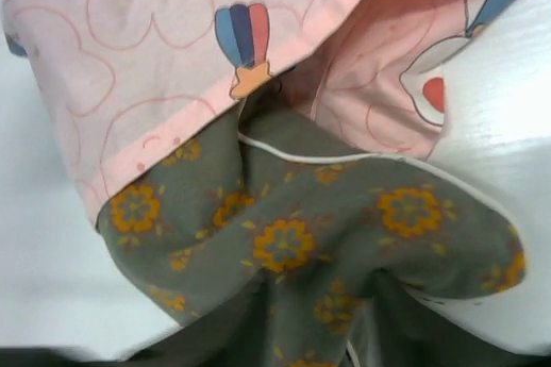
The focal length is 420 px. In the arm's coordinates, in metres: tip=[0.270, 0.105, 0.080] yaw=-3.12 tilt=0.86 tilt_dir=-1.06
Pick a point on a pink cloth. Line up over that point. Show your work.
Pink cloth: at (145, 43)
Where the gripper would land: (321, 275)
Offset right in the image ≈ -0.096 m
Offset up in the image ≈ 0.096 m
Image right, in the arm's axes = (cos(yaw), sin(yaw)) = (cos(-3.12), sin(-3.12)) = (-1.000, -0.022)
Image up, in the arm's axes = (-sin(yaw), cos(yaw)) = (0.022, -1.000)
Move = offset right × image right + offset up × image up = -0.096 × (-1.000, -0.022) + 0.096 × (0.022, -1.000) = (0.098, -0.094) m
Goal = tip + move = (0.270, 0.105) + (0.098, -0.094) = (0.368, 0.011) m
Length of the move = √(0.098² + (-0.094)²) = 0.136 m
Lined up to begin with (within 0.02 m)? 0.136 ≥ 0.02, so no
